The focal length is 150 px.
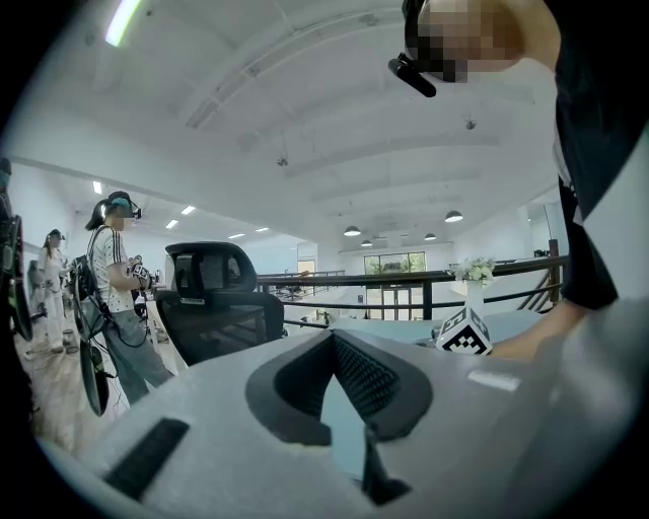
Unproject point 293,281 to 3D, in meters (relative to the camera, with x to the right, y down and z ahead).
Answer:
(-0.317, 0.219, 1.325)

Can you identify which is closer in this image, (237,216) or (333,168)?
(237,216)

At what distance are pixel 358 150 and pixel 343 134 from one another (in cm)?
60.4

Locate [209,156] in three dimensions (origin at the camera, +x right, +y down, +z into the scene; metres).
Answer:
(-2.155, -1.800, 2.041)

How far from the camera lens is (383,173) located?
3.891 meters

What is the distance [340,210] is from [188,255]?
590.9 cm

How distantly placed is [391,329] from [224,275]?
2.579 ft

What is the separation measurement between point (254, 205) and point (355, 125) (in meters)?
2.755

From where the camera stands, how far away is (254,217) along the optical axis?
330.2 cm

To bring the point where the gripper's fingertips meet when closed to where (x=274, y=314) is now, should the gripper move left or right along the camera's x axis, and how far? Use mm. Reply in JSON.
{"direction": "left", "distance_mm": 181}

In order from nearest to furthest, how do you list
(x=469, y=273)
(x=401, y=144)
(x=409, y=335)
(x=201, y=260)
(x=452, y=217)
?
(x=201, y=260), (x=469, y=273), (x=409, y=335), (x=401, y=144), (x=452, y=217)

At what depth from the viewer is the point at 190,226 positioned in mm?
4011

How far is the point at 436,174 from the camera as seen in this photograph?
141.19 inches

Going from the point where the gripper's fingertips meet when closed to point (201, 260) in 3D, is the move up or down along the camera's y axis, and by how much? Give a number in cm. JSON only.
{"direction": "up", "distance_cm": 4.3}

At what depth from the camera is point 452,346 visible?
0.171 meters

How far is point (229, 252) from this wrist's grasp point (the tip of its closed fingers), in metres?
0.444

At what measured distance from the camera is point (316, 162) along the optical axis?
3505mm

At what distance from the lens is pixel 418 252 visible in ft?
20.896

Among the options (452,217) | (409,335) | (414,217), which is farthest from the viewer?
(414,217)

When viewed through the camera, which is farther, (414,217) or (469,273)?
(414,217)

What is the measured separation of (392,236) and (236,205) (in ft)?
19.560

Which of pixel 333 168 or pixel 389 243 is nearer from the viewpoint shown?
pixel 333 168

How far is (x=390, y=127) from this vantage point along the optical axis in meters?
2.399

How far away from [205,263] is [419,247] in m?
7.425

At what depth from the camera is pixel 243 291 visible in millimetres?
432

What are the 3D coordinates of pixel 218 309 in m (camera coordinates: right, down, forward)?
(-0.345, 0.166, 0.403)

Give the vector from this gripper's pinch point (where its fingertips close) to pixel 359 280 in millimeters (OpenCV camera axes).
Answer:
(212, 121, 995)
